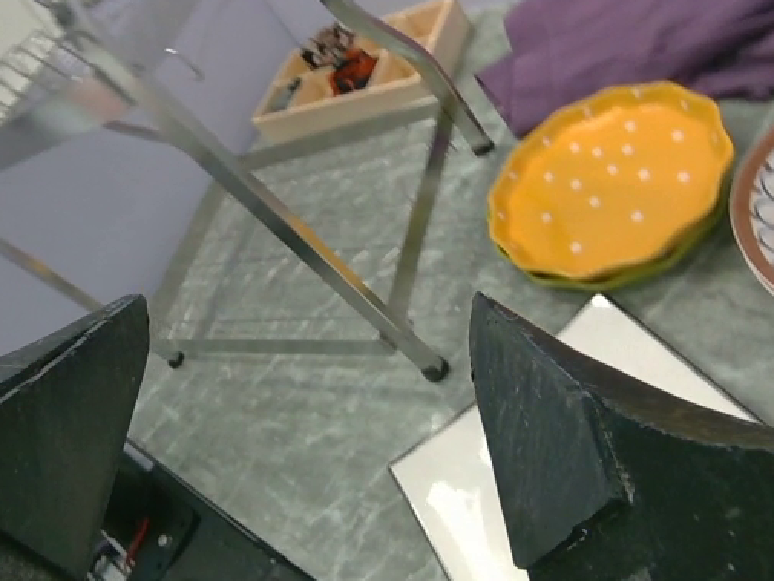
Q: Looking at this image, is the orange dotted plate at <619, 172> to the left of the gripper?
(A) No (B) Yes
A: A
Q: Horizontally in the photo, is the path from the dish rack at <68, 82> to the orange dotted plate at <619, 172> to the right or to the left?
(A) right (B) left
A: A
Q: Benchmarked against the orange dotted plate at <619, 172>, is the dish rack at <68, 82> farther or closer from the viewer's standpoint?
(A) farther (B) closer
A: B
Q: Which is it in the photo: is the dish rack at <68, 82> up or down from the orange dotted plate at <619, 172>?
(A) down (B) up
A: B
